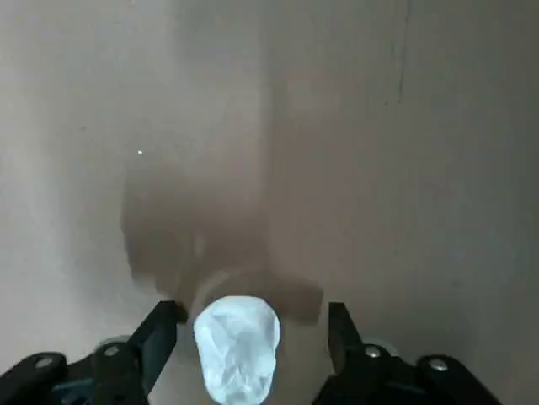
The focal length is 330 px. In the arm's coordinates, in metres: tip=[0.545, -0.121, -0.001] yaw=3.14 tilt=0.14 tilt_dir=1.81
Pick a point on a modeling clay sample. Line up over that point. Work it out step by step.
Modeling clay sample: at (237, 348)
Spot straight below the gripper: (253, 313)
Error right in the image ≈ -0.006 m
Error up in the image ≈ -0.008 m
Image right, in the arm's axes = (cos(yaw), sin(yaw)) = (cos(3.14), sin(3.14)) = (-1.000, 0.002)
Image up, in the arm's axes = (-sin(yaw), cos(yaw)) = (-0.002, -1.000)
Move = error right × image right + error up × image up = -0.006 × (-1.000, 0.002) + (-0.008) × (-0.002, -1.000) = (0.006, 0.008) m
New position = tip + move = (0.545, -0.121) + (0.006, 0.008) = (0.551, -0.113) m
Distance to move = √(0.006² + 0.008²) = 0.010 m
Lined up to begin with (within 0.02 m)? 0.010 < 0.02, so yes
